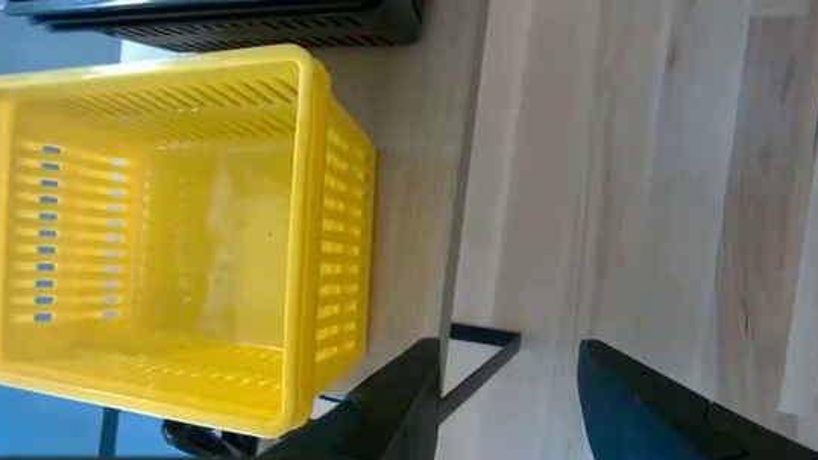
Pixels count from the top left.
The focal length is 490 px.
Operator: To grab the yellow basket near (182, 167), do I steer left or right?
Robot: Left
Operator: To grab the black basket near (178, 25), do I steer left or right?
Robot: Left
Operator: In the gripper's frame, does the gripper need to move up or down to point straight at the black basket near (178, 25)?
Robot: Up
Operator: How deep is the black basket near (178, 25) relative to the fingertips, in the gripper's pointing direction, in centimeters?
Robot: About 11 cm
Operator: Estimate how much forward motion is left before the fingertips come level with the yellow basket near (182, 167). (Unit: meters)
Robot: About 0.14 m
